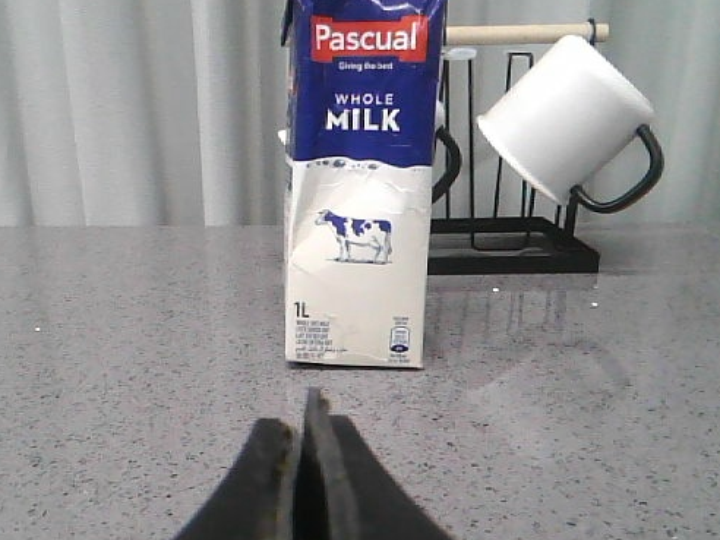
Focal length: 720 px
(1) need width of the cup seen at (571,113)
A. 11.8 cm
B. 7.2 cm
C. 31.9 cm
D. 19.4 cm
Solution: A.
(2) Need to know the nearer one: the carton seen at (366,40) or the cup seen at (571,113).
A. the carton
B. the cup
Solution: A.
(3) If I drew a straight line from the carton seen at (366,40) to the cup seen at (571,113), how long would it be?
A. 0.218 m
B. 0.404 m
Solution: A.
